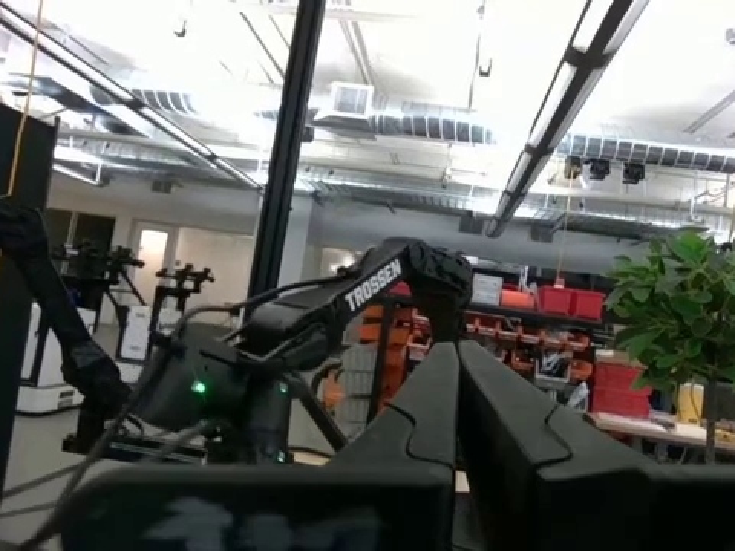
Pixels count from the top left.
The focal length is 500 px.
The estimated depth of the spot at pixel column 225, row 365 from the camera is 40.8 cm.
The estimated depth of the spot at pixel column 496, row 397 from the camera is 7.5 cm.
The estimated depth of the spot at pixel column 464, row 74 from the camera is 327.6 cm.
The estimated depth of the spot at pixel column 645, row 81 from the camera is 290.8 cm.
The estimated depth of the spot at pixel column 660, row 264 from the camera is 48.0 cm.
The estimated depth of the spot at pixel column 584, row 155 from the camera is 340.9 cm.
